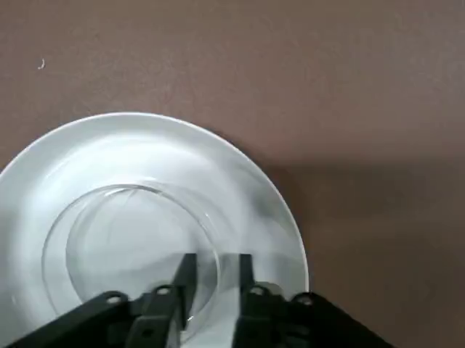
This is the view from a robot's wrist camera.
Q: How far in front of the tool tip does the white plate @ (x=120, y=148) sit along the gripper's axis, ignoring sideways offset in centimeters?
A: roughly 0.7 centimeters
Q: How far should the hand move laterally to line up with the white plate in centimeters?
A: left 5.4 centimeters
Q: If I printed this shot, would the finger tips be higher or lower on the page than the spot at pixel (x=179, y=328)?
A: higher
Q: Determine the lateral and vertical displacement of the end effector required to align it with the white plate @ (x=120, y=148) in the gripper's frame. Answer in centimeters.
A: left 5.4 centimeters and up 6.7 centimeters
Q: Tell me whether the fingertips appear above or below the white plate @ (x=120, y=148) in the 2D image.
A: below
